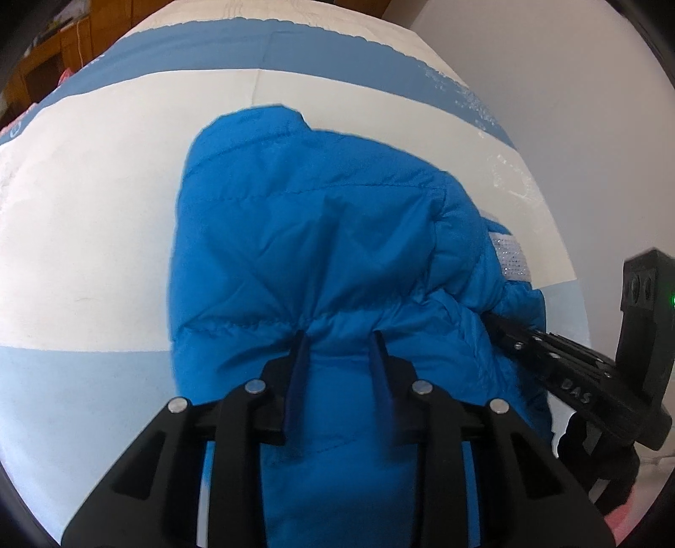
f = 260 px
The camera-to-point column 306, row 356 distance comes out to 11.5 cm.
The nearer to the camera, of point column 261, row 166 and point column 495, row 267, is point column 261, row 166.
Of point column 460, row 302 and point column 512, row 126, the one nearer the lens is point column 460, row 302.
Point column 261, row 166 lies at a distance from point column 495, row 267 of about 15.4 cm.
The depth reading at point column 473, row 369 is 12.0 cm.
